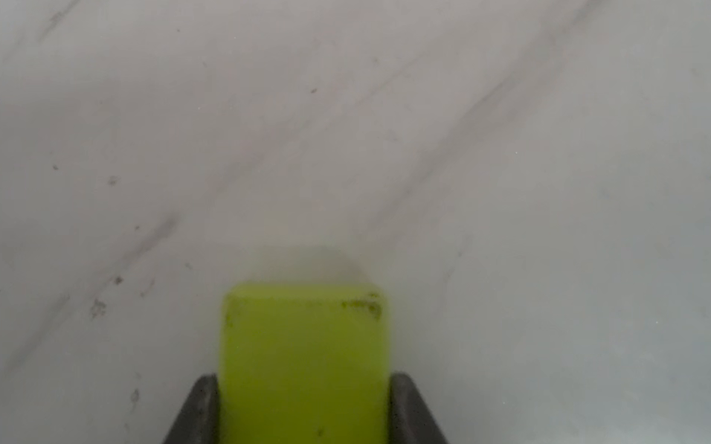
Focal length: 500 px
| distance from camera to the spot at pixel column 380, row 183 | 11 centimetres. |
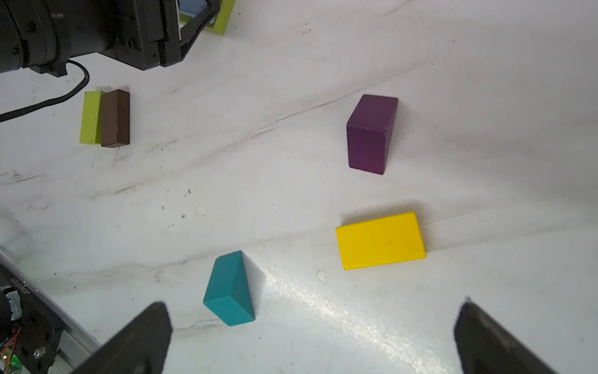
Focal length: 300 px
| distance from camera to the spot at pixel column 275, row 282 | 27 centimetres. |
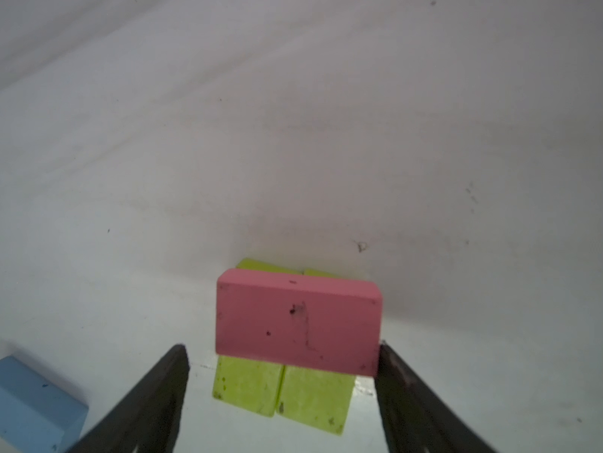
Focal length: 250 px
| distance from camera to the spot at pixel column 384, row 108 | 11 centimetres. |
